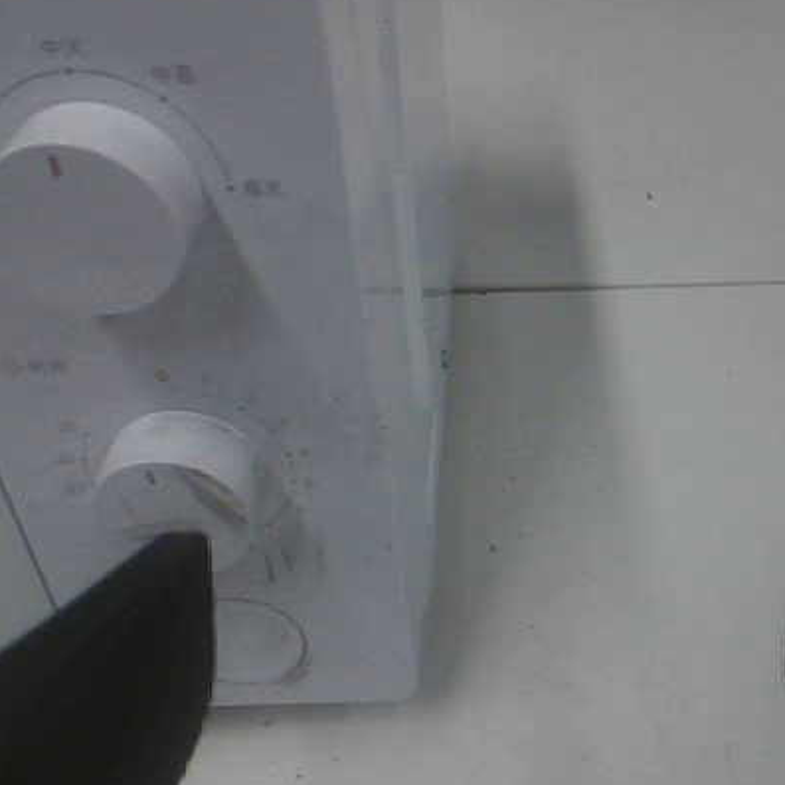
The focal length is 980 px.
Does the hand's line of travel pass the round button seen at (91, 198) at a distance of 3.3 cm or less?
no

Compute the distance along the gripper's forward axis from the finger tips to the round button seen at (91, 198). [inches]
2.9

